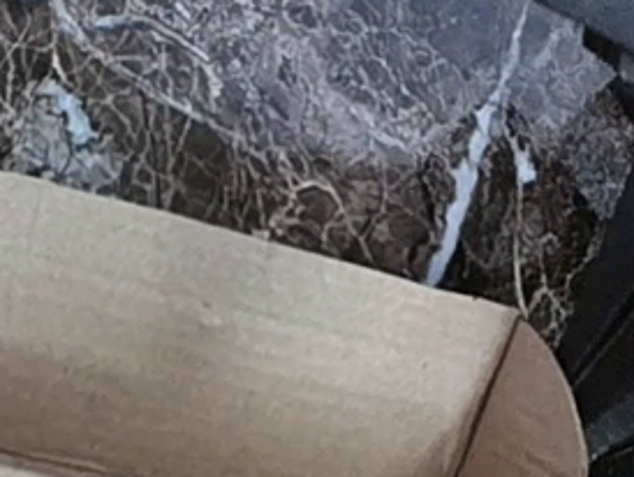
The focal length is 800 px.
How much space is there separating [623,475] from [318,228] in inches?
3.21

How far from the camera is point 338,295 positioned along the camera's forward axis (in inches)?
5.86

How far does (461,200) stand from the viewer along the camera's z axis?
0.184 metres

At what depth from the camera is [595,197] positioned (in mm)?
202

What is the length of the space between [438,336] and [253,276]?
0.127 ft

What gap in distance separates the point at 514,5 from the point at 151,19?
100 millimetres

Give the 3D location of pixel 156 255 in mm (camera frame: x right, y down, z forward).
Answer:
(-28, 3, 138)

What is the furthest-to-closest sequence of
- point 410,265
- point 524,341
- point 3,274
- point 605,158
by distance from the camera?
point 605,158
point 410,265
point 524,341
point 3,274

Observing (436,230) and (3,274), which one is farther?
(436,230)

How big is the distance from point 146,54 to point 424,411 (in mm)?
93

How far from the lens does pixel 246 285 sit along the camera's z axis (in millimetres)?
143

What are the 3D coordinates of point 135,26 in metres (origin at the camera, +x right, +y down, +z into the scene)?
(-0.038, -0.046, 0.164)

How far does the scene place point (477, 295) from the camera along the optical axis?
0.180m

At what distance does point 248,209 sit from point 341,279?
0.027 m

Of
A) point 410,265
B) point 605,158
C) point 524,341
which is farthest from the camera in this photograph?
point 605,158

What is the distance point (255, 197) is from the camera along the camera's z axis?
6.46 inches

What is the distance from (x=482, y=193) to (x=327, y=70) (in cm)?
4.6

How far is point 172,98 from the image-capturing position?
0.163 m

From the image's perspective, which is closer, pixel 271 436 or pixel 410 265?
pixel 271 436

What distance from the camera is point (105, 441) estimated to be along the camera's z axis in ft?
0.440

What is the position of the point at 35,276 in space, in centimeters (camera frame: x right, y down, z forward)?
(-4.9, 0.6, 13.2)

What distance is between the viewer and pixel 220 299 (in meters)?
0.142

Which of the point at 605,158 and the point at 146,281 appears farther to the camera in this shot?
the point at 605,158
